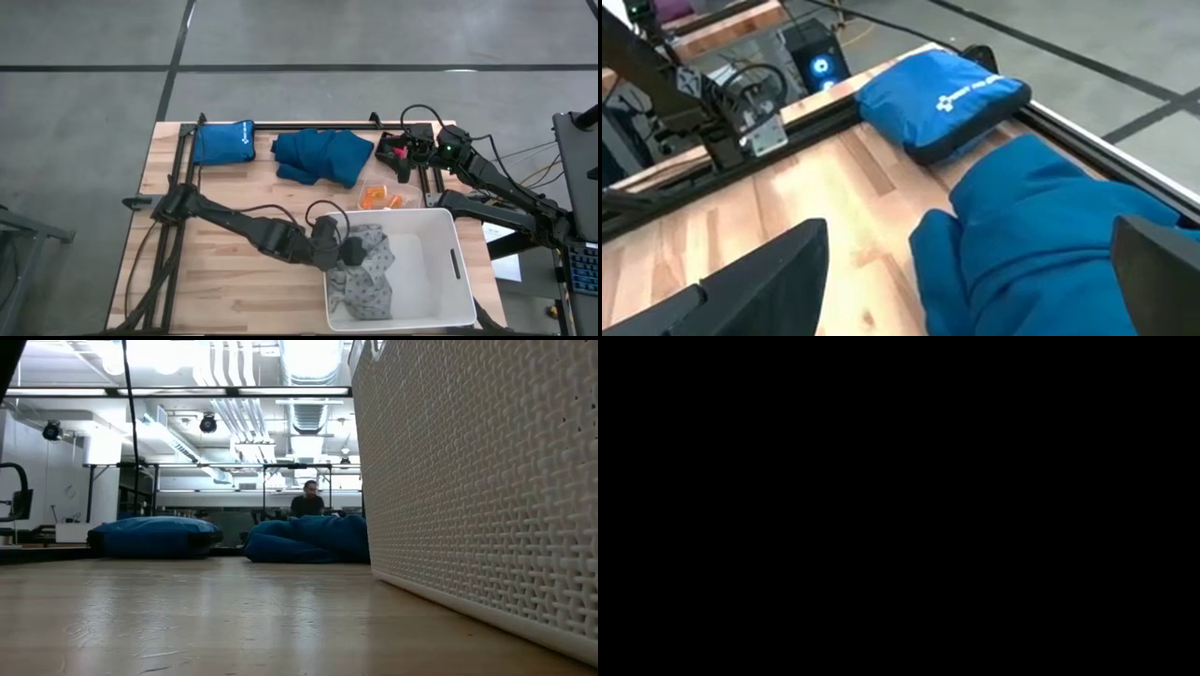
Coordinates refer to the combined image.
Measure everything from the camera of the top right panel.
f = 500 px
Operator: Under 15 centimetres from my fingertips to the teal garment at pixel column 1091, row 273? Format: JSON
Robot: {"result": false}
